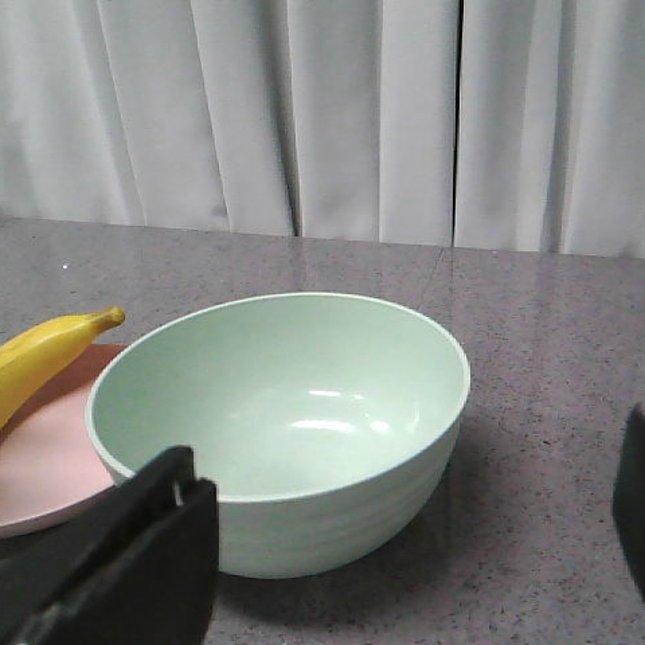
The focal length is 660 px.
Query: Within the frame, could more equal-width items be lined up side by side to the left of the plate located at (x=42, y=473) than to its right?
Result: no
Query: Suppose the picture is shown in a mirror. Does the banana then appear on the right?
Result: yes
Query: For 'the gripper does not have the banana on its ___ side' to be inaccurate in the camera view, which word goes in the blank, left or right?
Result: left
